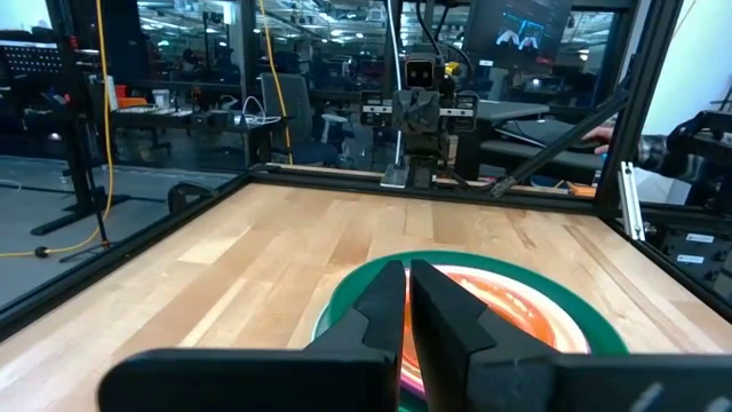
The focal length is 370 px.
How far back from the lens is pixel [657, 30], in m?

0.599 m

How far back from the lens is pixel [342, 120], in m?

2.993 m

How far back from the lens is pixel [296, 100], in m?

2.704 m

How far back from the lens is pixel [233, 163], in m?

3.765 m

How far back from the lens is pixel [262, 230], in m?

0.580 m

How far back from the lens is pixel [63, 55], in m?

1.889 m

